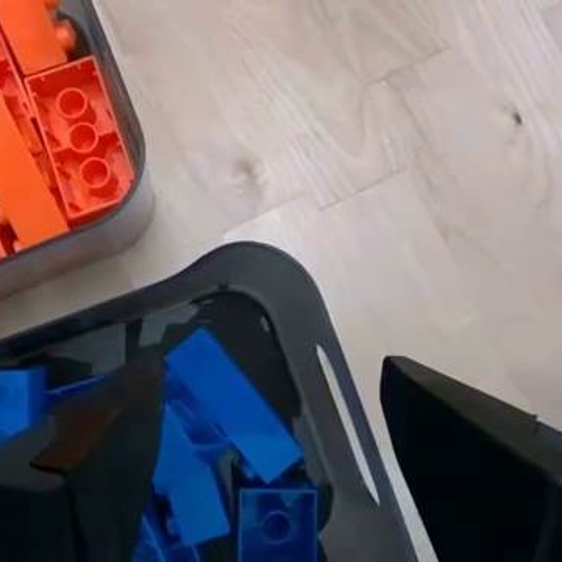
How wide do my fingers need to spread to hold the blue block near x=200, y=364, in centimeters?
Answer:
About 2.0 centimeters across.
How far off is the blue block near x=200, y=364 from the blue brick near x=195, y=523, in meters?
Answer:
That's roughly 0.062 meters.
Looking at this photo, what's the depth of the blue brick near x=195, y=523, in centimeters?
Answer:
The depth is 19.8 centimeters.
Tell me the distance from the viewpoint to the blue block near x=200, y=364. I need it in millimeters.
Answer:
Close to 202 millimeters.
